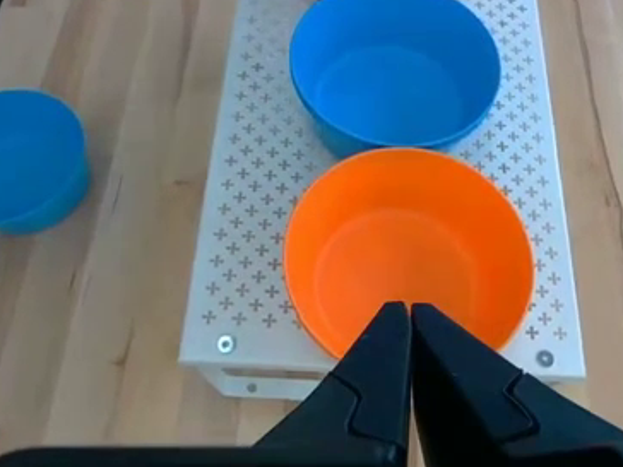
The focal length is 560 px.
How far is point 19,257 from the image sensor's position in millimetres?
463

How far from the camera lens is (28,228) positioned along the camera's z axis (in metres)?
0.454

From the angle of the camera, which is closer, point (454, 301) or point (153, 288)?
point (454, 301)

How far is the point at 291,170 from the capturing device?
13.38 inches

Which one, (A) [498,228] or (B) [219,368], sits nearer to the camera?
(A) [498,228]

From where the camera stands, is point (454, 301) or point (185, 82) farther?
point (185, 82)

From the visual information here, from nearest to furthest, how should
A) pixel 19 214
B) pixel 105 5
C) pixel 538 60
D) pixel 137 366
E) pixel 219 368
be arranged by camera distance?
pixel 219 368, pixel 538 60, pixel 137 366, pixel 19 214, pixel 105 5

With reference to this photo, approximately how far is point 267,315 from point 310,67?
0.150 meters

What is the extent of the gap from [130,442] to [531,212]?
1.030 feet

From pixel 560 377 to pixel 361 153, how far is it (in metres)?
0.162

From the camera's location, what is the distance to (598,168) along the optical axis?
49.3cm

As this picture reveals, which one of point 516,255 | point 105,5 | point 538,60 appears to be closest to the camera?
point 516,255

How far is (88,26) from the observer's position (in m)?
0.559

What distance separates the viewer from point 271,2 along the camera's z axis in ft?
1.295

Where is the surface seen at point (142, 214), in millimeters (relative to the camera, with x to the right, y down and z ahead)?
(-137, -15, 477)

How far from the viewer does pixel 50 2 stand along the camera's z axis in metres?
0.572

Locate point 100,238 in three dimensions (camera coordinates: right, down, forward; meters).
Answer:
(-0.169, 0.004, 0.469)

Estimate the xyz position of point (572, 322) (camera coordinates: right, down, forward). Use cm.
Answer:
(14.6, 5.0, 29.8)

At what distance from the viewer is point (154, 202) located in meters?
0.481

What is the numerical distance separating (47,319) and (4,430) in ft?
0.266

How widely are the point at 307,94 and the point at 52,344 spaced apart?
0.279 meters

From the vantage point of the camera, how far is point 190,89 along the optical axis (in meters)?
0.529

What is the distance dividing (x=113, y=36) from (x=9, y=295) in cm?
26.1
